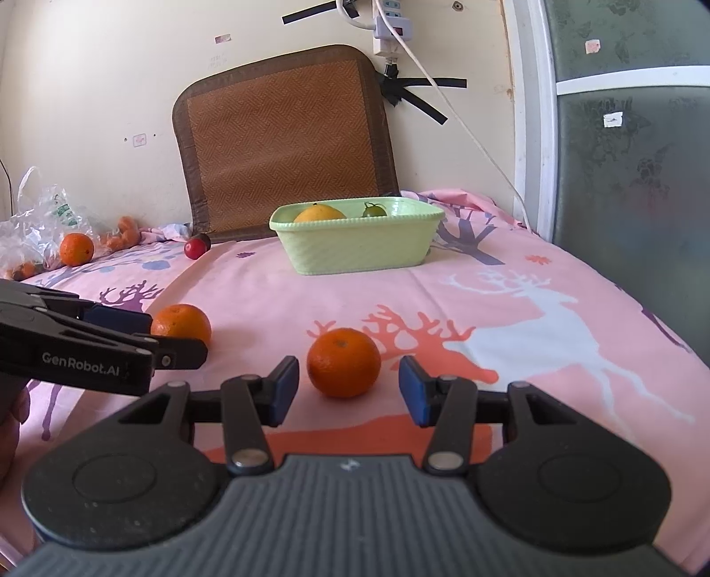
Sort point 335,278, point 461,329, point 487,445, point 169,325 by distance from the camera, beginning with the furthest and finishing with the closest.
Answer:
point 335,278
point 461,329
point 169,325
point 487,445

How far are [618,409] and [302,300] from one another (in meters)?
0.234

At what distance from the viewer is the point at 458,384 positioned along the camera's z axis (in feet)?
0.294

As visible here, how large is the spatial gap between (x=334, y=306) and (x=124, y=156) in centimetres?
61.0

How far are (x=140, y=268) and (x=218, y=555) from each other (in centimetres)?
44.0

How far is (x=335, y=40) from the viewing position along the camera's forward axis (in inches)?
18.72

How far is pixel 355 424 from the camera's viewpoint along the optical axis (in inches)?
5.65

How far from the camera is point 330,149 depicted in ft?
1.755

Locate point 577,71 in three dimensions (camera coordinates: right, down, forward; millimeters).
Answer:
(345, -322, 326)

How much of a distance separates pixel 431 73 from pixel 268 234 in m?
0.415

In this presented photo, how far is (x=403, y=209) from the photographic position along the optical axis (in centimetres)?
42.4

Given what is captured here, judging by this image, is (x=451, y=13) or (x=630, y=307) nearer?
(x=630, y=307)

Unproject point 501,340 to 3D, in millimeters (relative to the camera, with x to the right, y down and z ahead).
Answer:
(97, 35, 192)

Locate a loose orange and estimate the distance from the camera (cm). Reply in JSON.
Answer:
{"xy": [76, 249], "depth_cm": 42.8}

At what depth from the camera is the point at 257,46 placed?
0.475 metres

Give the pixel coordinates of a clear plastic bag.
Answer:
[31,221]

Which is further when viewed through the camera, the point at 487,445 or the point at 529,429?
the point at 487,445

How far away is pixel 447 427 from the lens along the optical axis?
0.068 m

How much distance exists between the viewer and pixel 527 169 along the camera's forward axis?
52.8 centimetres
